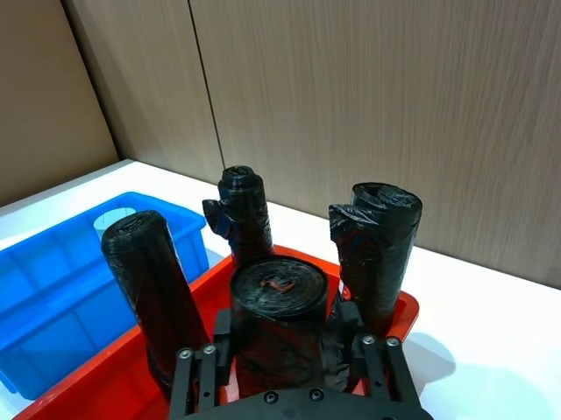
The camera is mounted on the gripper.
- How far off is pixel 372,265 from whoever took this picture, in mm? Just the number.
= 224
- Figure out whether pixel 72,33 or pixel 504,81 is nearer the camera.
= pixel 504,81
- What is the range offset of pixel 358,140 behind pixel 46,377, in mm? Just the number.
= 118
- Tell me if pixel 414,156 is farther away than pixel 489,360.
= Yes.
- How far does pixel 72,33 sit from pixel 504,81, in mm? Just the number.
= 827
